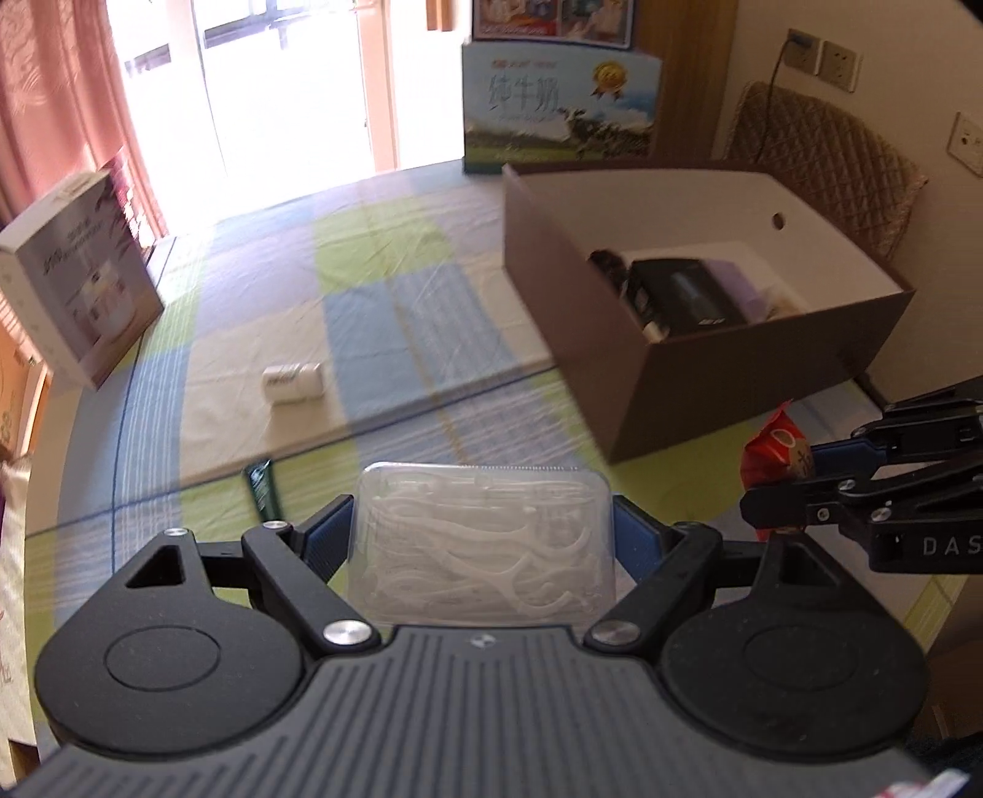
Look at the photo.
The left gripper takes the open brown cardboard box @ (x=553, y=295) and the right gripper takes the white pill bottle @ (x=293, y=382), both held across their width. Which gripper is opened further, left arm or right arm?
Left arm
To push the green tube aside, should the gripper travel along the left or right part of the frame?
Left
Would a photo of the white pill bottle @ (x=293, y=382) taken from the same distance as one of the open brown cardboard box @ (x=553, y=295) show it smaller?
Yes
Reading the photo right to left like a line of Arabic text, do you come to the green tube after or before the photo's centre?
After
